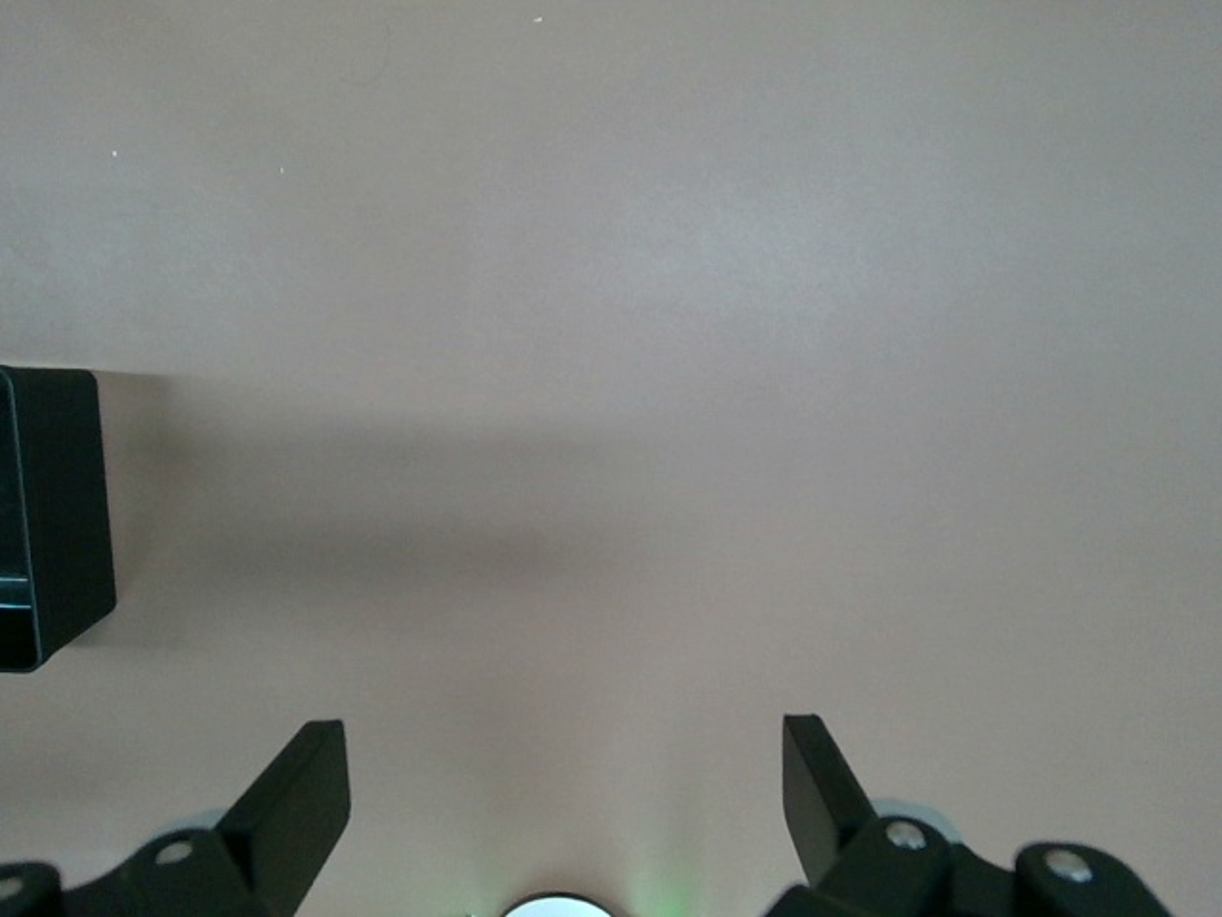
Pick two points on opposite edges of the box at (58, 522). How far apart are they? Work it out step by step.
True size ≈ 22.5 cm
Endpoints: (58, 369), (58, 650)
Apparent size = 650 − 369 = 281 px
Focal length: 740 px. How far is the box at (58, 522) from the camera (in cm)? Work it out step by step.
Depth = focal length × true size ÷ apparent size = 740 × 22.5 ÷ 281 = 59.3 cm
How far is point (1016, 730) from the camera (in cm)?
67.5
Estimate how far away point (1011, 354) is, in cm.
61.6
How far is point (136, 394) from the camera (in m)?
0.641
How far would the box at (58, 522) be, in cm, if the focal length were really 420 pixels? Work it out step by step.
Depth = focal length × true size ÷ apparent size = 420 × 22.5 ÷ 281 = 33.6 cm
